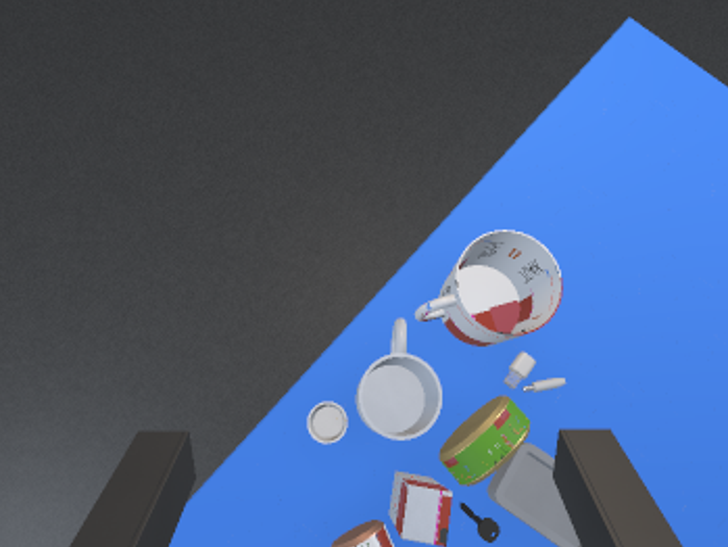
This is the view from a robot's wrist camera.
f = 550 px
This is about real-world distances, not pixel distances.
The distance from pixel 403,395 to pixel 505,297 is 148 millimeters.
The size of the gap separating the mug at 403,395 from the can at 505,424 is 27 millimeters.
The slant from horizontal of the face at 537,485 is 0°.
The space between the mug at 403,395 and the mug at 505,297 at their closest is 10 millimeters.
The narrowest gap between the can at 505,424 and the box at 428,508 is 14 millimeters.
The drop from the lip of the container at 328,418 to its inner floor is 28 millimeters.
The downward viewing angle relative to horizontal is 76°.
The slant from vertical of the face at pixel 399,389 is 90°.
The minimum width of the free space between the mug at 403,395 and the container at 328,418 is 12 millimeters.
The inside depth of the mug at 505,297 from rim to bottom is 103 millimeters.
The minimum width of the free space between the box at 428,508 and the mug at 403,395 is 31 millimeters.
